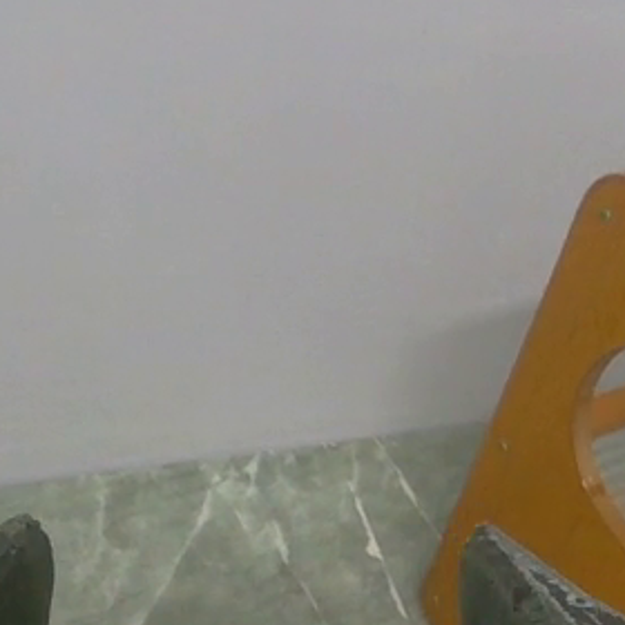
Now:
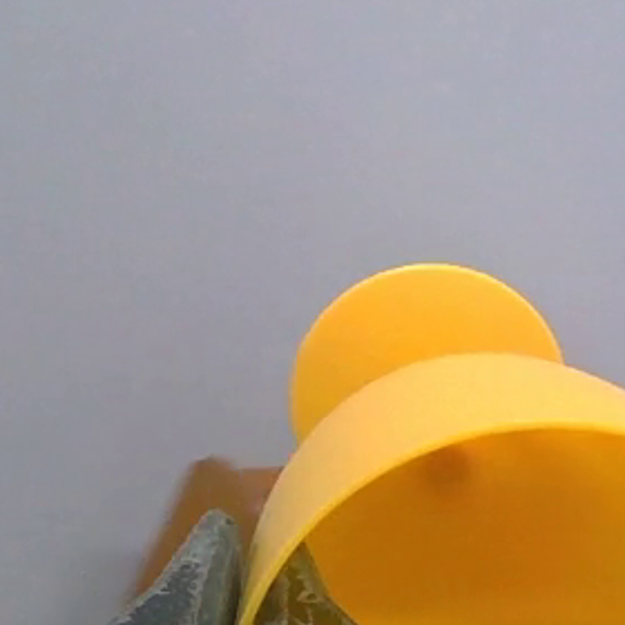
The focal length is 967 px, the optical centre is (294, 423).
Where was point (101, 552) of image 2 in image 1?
[432, 331]
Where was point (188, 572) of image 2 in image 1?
on the gripper
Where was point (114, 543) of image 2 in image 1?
[447, 318]
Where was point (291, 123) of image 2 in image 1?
out of view
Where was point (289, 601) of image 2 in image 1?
on the gripper
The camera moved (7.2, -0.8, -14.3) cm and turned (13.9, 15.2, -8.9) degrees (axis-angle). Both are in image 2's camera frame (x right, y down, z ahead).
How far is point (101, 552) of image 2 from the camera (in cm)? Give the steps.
Match in image 1: (432, 331)
Lens distortion: small
With the camera's turn undone = (432, 331) rotated by (-13.9, -15.2, 8.9) degrees = (168, 570)
Disparity in x = 168 - 101 = 67 px
Pixels from centre = 168 - 294 = -126 px
Depth = (focal length · move right - pixels from centre · move ahead) / disparity = (967 · 7.2 - (-126) · (-14.3)) / 67 = (6962.4 - 1801.8) / 67 = 5160.6 / 67 = 77.0 cm
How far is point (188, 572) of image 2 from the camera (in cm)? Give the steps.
Match in image 1: it moves with the camera, so can't triangulate
Depth by eye ≈ 11.6 cm
